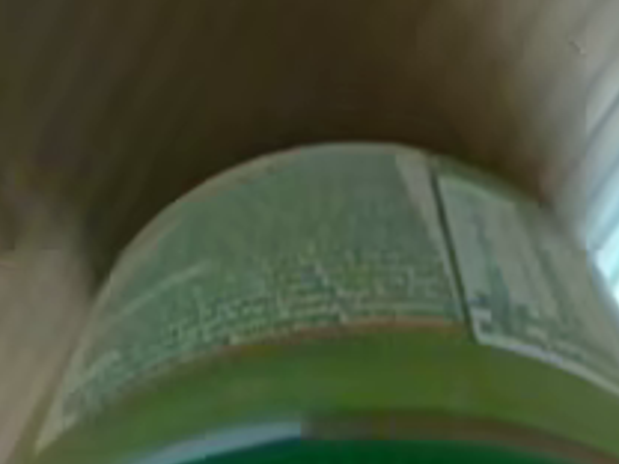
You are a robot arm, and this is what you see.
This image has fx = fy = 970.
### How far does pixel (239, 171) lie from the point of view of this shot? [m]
0.115

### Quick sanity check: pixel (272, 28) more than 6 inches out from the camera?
No.

